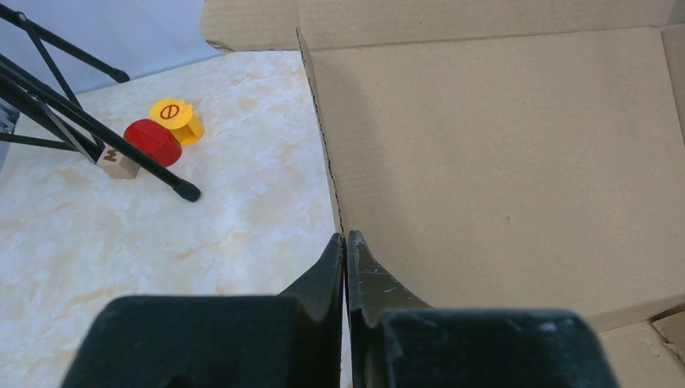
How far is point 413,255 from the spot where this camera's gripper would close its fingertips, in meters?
0.062

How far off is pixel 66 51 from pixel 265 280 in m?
0.383

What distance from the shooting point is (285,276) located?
333mm

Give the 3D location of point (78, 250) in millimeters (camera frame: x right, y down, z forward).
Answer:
(-292, 62, 373)

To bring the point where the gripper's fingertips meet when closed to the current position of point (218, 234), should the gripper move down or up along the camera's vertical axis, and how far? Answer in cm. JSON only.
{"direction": "down", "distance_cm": 2.3}

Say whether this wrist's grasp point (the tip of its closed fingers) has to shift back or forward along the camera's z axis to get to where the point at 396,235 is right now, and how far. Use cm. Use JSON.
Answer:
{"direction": "forward", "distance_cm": 4.6}

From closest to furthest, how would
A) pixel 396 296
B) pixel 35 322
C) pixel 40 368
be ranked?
pixel 396 296
pixel 40 368
pixel 35 322

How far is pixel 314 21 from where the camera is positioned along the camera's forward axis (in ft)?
0.625

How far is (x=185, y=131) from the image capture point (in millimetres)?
421

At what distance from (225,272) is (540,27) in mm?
329

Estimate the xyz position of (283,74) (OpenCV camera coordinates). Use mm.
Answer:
(-89, -165, 482)

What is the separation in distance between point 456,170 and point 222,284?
9.74 inches

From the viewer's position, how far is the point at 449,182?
0.676ft

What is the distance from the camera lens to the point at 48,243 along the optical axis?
0.381 metres

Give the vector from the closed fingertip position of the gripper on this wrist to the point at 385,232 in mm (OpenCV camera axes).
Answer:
(21, 2, 45)

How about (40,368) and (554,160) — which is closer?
(554,160)

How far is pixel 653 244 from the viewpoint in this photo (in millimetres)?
234

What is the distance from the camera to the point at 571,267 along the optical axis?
0.222 meters

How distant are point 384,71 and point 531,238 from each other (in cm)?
13.6

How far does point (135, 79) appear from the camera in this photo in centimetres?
51.3

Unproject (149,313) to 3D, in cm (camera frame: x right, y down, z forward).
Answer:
(-1.9, 1.1, 3.3)

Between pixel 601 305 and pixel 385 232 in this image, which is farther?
pixel 601 305

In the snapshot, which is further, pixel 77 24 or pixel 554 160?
pixel 77 24

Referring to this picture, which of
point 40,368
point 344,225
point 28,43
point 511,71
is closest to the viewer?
point 344,225

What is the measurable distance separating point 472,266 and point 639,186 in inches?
5.35

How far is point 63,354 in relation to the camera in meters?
0.317

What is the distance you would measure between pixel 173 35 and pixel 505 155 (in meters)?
0.510
